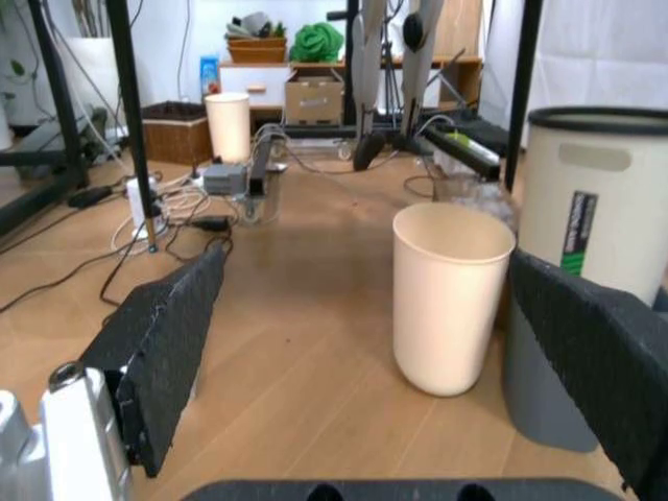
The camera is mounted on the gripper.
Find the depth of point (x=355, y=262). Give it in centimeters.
Somewhere near 111.9 centimetres.
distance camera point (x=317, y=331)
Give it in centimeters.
It's about 85.9 centimetres away.
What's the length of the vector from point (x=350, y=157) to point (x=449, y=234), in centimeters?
Around 133.3 centimetres, point to point.
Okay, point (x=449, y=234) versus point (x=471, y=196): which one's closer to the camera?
I'd say point (x=449, y=234).
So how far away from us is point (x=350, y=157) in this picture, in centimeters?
Maybe 201.9 centimetres.
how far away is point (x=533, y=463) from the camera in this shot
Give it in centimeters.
Its depth is about 59.0 centimetres.
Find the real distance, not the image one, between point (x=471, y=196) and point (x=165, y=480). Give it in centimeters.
roughly 87.4 centimetres
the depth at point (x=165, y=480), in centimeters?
Somewhere near 56.7 centimetres.
